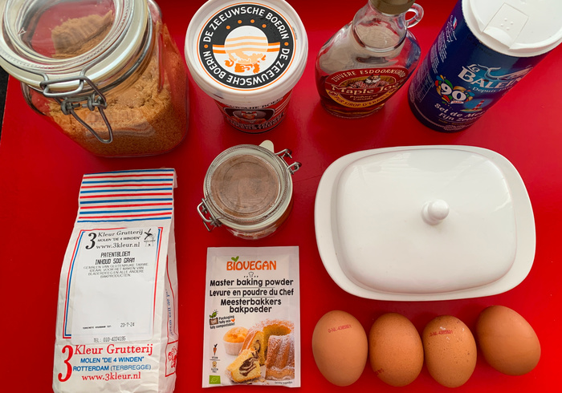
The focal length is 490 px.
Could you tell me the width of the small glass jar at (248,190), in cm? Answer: Around 7 centimeters.
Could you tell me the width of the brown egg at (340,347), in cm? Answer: Around 4 centimeters.
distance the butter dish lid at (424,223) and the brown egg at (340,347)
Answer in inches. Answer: Around 4 inches.
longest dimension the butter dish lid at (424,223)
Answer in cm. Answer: Around 16 centimeters.
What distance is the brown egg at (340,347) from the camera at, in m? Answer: Around 0.36 meters.
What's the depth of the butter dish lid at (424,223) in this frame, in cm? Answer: Around 35 centimeters.
